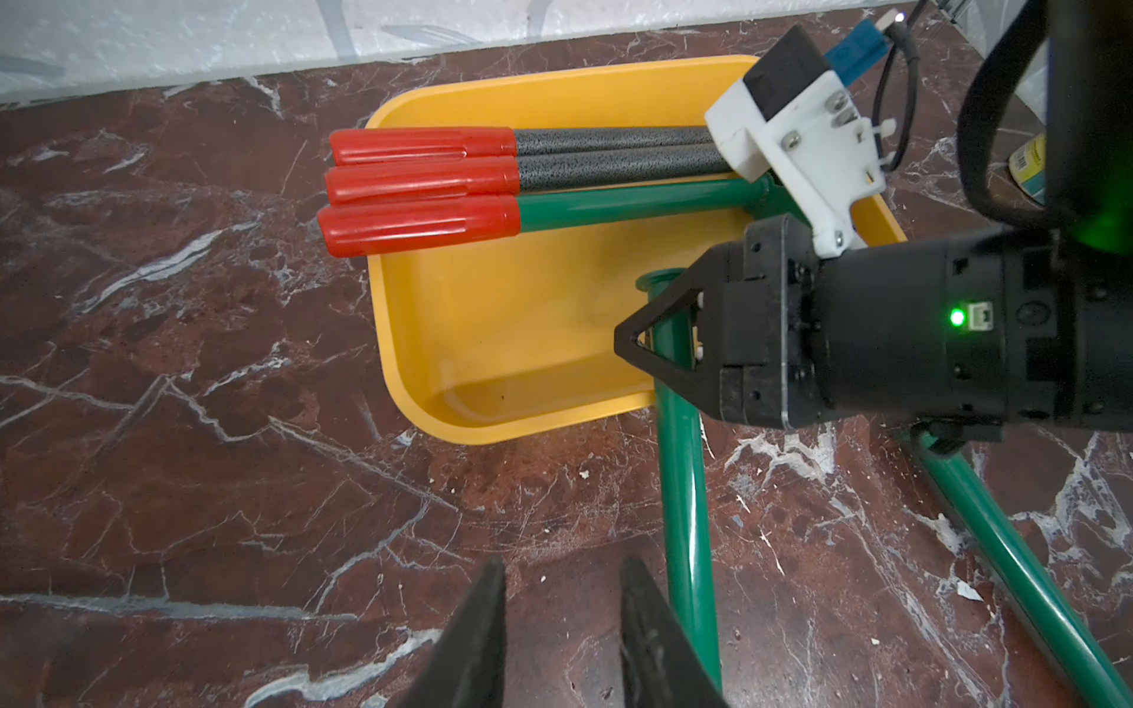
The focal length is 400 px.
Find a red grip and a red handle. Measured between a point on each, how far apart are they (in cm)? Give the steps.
Red grip: at (363, 229), depth ≈ 21.4 cm
Red handle: at (403, 180), depth ≈ 23.1 cm
Gap in the image plane ≈ 3.5 cm
Depth gap = 23.1 - 21.4 = 1.7 cm
Total distance = √(gap in the image plane² + depth gap²) = √(3.5² + 1.7²) = 3.9 cm
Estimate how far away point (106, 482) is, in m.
0.244
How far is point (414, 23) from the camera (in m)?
0.415
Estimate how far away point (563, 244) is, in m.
0.331
